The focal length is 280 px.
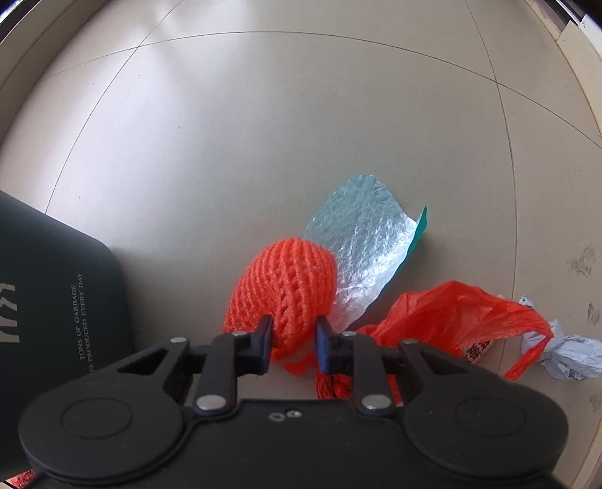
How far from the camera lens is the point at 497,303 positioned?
5.41 inches

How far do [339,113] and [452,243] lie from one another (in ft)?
0.53

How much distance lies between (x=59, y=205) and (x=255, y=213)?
0.864ft

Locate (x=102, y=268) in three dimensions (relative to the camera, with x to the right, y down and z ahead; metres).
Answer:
(-0.164, 0.012, 0.197)

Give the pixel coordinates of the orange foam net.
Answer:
(280, 286)

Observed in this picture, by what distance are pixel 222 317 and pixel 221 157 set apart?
14.4 centimetres

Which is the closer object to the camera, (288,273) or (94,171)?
(288,273)

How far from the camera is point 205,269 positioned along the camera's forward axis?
0.736 feet

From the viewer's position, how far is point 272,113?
252 mm

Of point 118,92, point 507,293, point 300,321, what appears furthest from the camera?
point 118,92

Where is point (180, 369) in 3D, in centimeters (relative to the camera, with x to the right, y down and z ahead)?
(-3.6, 3.6, 7.7)

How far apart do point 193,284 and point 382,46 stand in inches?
13.86

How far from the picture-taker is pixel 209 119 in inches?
10.10

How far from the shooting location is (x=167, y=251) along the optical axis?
229 mm

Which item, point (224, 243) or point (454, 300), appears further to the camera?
point (224, 243)

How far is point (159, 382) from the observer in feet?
0.20

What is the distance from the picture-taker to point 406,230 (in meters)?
0.21

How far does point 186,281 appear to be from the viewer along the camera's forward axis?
0.22 metres
